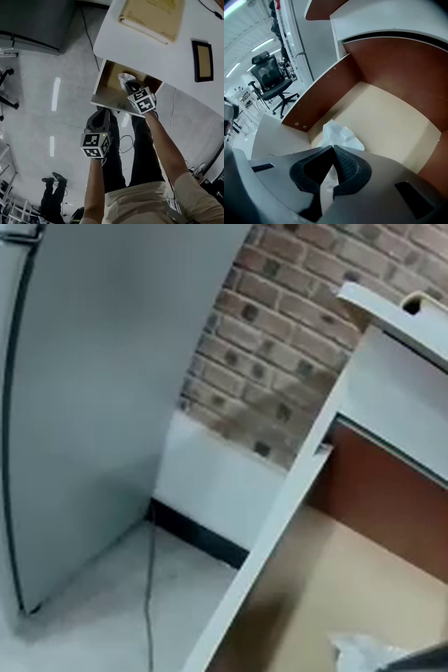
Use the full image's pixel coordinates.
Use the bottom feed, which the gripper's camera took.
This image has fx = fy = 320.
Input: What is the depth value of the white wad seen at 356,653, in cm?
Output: 22.0 cm
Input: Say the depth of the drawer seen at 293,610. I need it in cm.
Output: 29.0 cm
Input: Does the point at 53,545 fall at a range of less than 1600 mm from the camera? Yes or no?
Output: Yes
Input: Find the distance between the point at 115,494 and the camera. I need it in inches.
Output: 33.1 in
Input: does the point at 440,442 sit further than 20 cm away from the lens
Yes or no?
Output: Yes
